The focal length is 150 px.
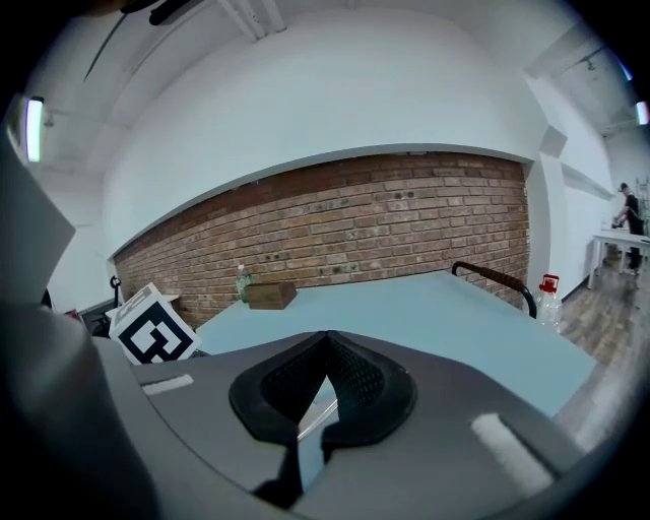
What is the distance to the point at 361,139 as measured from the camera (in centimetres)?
57.1

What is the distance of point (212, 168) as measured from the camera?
26.78 inches

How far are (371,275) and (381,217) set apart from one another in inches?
12.16

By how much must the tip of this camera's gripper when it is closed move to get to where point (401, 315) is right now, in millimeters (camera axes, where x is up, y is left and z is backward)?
(-134, -249, -345)

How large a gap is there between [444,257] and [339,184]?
2.285 ft

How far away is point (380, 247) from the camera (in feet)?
2.531

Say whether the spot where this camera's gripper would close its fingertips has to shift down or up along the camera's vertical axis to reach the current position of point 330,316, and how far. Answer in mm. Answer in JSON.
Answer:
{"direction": "down", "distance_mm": 157}

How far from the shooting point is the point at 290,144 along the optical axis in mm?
612

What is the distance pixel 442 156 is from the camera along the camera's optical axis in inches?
24.99

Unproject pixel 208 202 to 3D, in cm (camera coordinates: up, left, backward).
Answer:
(37.4, 80.0, -85.4)

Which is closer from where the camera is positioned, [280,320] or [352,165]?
[280,320]

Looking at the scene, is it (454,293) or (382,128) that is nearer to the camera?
(454,293)

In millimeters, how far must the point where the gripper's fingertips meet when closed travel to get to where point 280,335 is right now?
418

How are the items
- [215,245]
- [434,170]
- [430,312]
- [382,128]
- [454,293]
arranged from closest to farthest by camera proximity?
[430,312], [454,293], [382,128], [434,170], [215,245]

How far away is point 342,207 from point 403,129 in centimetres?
48.1

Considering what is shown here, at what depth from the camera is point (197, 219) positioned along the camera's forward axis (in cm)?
88.7

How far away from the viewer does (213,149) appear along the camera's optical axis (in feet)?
2.163

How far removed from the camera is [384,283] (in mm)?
736

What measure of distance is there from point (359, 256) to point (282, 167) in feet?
1.947

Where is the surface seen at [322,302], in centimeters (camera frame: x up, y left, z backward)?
(-19.4, 2.0, -65.3)

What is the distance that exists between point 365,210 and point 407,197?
237 millimetres

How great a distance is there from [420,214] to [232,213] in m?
1.091

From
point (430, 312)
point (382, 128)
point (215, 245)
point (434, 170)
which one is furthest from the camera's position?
point (215, 245)

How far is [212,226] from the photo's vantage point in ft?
2.885

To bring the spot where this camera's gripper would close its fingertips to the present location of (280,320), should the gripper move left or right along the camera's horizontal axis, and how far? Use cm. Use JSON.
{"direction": "left", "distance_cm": 16.7}

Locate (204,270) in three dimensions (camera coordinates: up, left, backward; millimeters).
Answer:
(-95, 896, -947)

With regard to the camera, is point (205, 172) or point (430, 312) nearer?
point (430, 312)
